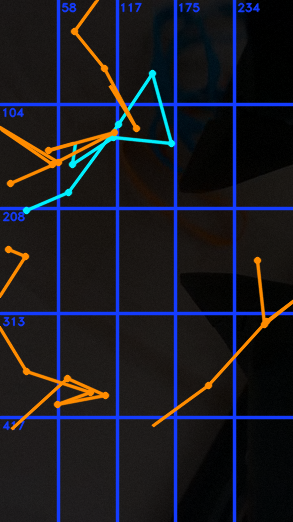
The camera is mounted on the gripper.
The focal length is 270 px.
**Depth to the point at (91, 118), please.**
The camera is 11.9cm from the point at (91, 118).

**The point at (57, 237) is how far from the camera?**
Close to 11.8cm.

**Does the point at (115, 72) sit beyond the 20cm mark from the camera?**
Nope.

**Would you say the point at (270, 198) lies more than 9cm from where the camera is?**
Yep.

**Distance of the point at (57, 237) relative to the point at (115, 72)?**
They're about 8.0cm apart.

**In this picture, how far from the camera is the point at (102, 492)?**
Close to 13.5cm.

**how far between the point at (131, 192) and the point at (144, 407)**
Roughly 11.1cm.

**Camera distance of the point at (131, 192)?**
12.7cm or so.

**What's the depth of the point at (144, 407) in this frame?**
It's 13.9cm away.

